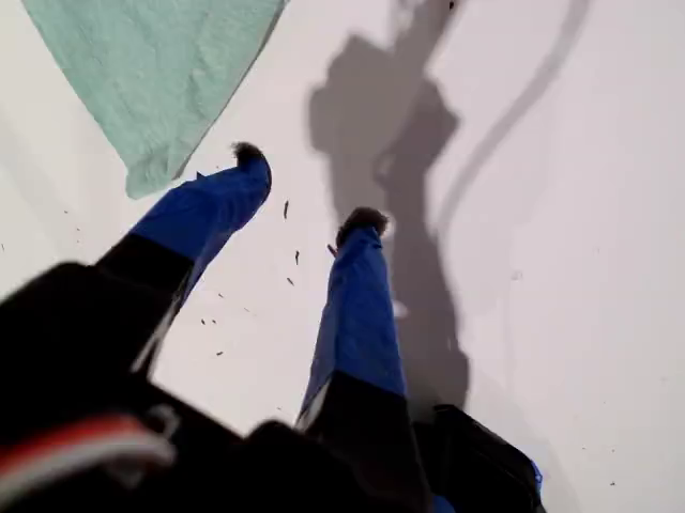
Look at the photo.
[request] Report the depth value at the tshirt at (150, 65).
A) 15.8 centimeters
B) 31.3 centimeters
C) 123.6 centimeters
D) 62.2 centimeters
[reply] B
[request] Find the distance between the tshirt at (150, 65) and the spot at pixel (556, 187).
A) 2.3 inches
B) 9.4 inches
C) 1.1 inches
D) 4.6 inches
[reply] B
